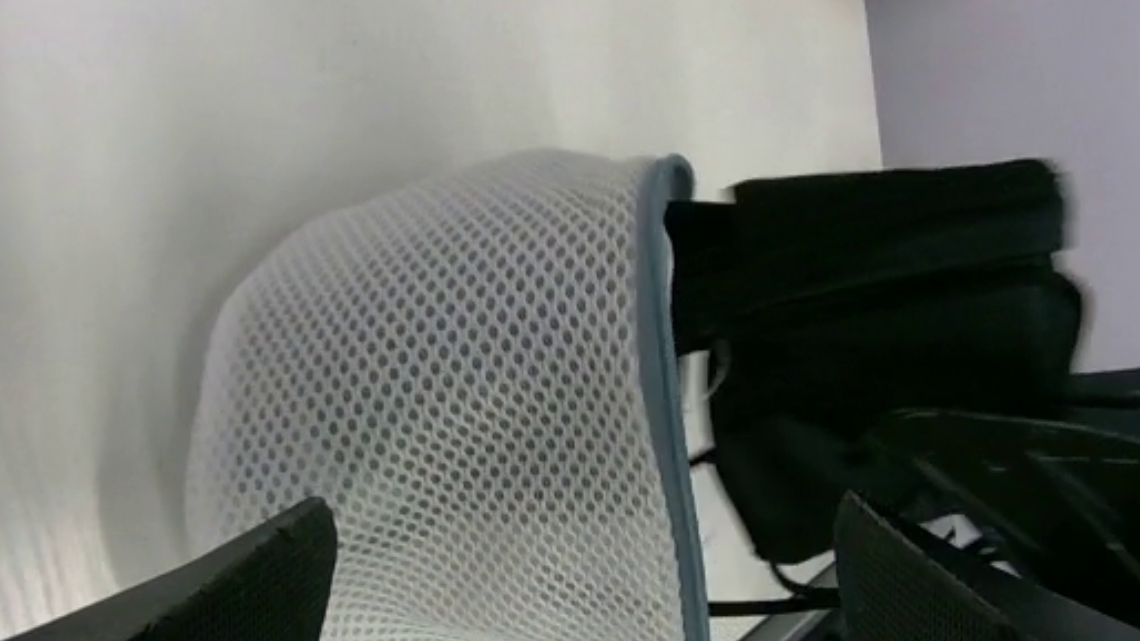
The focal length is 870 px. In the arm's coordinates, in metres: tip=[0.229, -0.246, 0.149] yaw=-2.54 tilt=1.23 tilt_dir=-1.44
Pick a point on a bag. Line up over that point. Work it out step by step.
Bag: at (453, 458)
Spot straight below the gripper: (197, 514)
Error right in the picture ≈ 0.020 m
Error up in the picture ≈ 0.013 m
Picture right, in the arm's axes = (cos(yaw), sin(yaw)) = (cos(-2.54), sin(-2.54)) = (-0.824, -0.566)
Picture up, in the arm's axes = (-sin(yaw), cos(yaw)) = (0.566, -0.824)
Move = error right × picture right + error up × picture up = 0.020 × (-0.824, -0.566) + 0.013 × (0.566, -0.824) = (-0.009, -0.022) m
New position = tip + move = (0.229, -0.246) + (-0.009, -0.022) = (0.220, -0.268) m
Length of the move = √((-0.009)² + (-0.022)²) = 0.024 m
Already lined up (within 0.02 m)? 0.024 ≥ 0.02, so no
